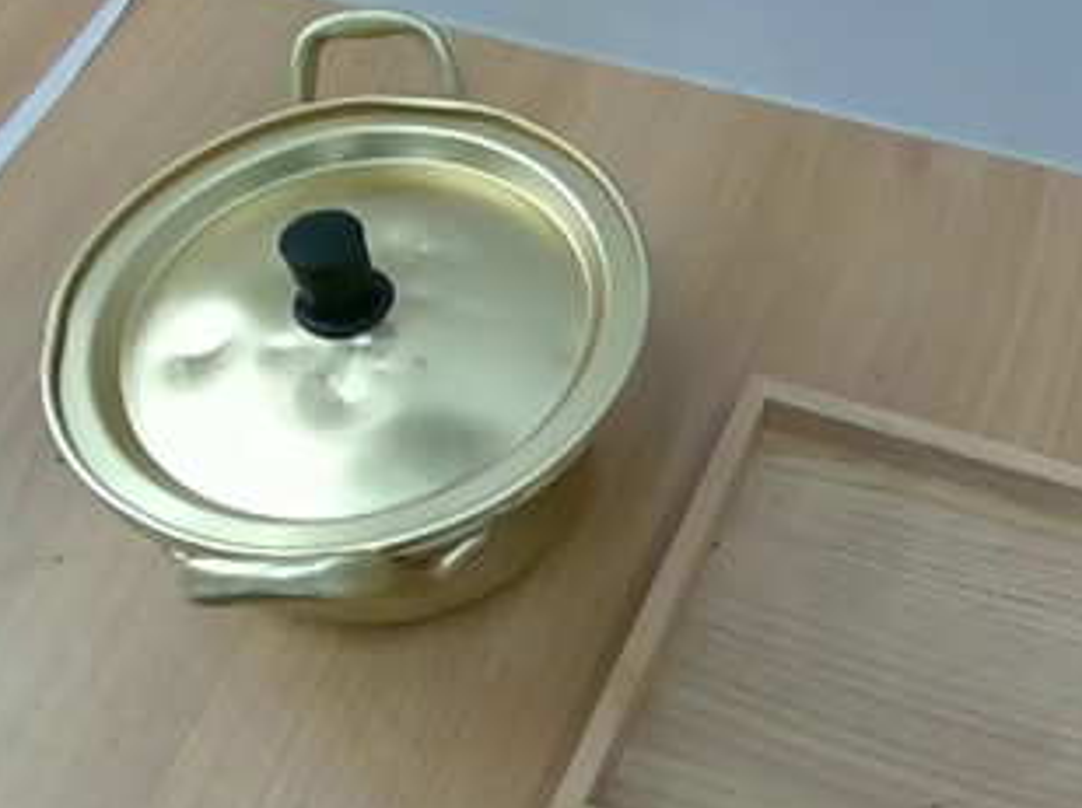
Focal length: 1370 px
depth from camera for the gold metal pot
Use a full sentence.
In this image, the depth of the gold metal pot is roughly 14.5 in.
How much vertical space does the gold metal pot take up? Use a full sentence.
The gold metal pot stands 3.9 in high.
